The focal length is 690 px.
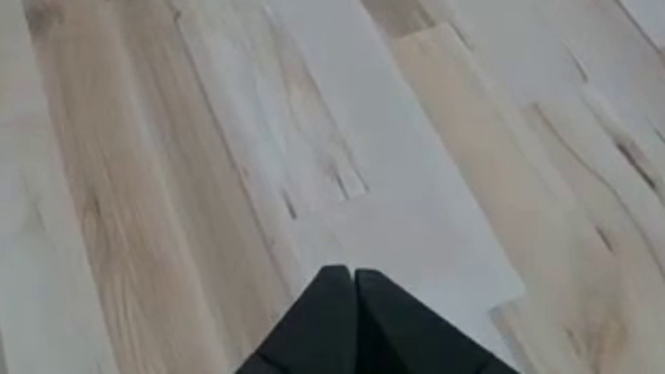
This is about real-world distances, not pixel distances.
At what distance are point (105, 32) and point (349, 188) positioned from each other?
16.0cm

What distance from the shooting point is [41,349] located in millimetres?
286

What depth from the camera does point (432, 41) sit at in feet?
1.21

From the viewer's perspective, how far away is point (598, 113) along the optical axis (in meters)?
0.35

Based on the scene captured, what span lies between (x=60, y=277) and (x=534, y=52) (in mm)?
261

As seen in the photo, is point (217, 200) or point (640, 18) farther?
point (640, 18)

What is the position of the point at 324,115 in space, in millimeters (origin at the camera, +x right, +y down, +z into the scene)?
(-5, -36, 345)

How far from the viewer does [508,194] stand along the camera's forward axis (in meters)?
0.33

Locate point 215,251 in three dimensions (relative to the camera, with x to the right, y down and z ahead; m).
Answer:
(-0.053, 0.029, 0.310)

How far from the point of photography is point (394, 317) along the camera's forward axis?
0.09 meters

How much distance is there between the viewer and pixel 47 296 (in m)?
0.30

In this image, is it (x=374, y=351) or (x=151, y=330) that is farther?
(x=151, y=330)

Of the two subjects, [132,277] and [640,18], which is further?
[640,18]

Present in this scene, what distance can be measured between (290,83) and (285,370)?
0.961 feet

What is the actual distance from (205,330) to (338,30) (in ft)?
0.57

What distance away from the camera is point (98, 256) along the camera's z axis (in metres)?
0.31

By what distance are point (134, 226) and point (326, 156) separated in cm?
9.6

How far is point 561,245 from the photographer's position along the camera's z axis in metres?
0.32

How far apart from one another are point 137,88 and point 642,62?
0.26 metres

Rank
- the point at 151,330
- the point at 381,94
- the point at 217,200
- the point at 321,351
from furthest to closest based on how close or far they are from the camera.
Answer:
the point at 381,94 → the point at 217,200 → the point at 151,330 → the point at 321,351

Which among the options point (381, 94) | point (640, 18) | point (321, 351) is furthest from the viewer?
point (640, 18)

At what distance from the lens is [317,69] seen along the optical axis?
35.9 centimetres

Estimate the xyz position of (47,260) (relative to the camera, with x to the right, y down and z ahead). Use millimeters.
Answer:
(-129, 33, 304)
